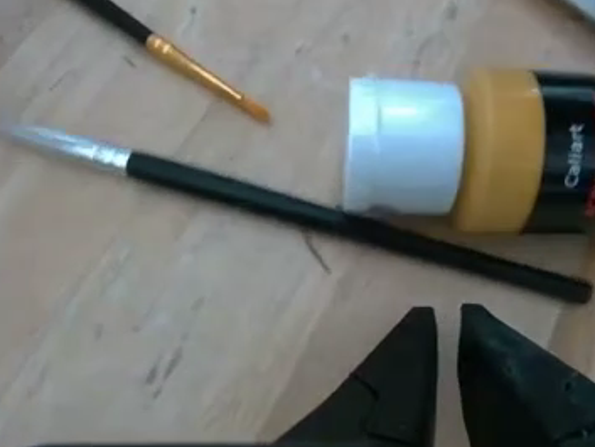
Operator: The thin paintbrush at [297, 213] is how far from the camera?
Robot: 12.0 centimeters
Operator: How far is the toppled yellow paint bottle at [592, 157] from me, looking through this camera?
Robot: 9.3 centimeters
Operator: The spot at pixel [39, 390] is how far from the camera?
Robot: 11.4 centimeters
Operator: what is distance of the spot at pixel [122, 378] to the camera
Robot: 11.3 centimeters
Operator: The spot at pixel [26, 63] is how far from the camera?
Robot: 13.8 centimeters
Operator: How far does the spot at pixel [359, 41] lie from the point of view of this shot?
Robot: 13.6 centimeters
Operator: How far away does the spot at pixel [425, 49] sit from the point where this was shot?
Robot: 13.5 centimeters
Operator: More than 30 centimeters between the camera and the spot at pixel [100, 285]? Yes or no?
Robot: No
